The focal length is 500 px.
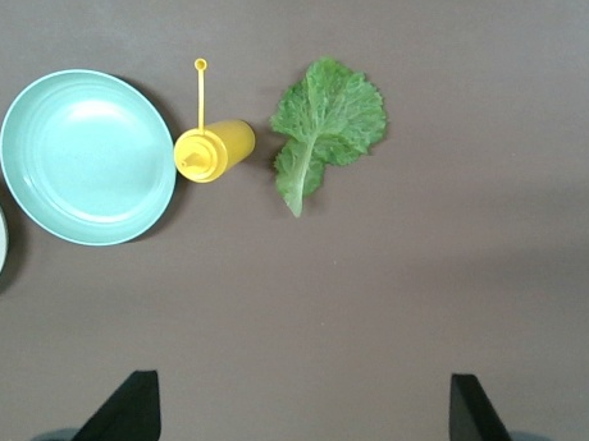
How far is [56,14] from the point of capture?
56.2cm

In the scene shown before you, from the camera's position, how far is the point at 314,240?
598 mm

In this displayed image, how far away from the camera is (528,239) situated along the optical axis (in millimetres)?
568

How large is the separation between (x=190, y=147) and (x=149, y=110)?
15.5 cm

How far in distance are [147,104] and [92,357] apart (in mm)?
342

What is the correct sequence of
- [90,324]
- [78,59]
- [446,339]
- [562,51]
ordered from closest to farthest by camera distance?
1. [562,51]
2. [78,59]
3. [446,339]
4. [90,324]

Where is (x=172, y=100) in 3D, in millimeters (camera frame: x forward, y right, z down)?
(573, -137, -137)

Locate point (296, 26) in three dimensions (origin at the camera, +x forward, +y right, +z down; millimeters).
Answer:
(537, 2, -213)

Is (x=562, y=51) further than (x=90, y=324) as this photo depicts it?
No

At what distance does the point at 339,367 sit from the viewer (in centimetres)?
63.7

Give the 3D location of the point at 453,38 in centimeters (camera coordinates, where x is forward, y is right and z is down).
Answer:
(52.1, 17.4, -19.9)

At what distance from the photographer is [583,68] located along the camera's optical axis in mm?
512

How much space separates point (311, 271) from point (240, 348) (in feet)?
0.458

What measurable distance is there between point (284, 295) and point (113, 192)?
237 mm

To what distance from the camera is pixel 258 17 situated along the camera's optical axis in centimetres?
53.9

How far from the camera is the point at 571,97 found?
0.522 metres

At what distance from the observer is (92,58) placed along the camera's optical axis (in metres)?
0.570

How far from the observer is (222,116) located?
1.878 feet

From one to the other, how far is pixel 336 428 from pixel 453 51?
1.630 ft

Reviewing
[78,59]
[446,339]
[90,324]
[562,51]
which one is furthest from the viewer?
[90,324]

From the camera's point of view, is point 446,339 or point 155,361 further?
point 155,361

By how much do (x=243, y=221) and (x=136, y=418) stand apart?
46.5cm

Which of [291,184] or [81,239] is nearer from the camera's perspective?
[291,184]
